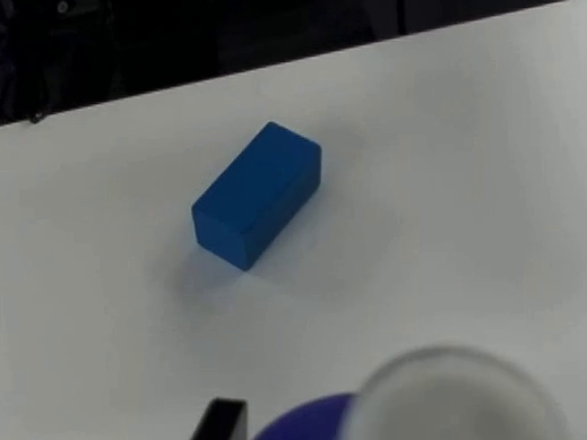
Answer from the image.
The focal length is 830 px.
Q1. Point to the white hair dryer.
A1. No white hair dryer visible

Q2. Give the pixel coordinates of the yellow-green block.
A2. Not in frame

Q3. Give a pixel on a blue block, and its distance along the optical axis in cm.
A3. column 255, row 195, 36.9cm

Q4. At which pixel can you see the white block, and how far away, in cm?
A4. Not in view

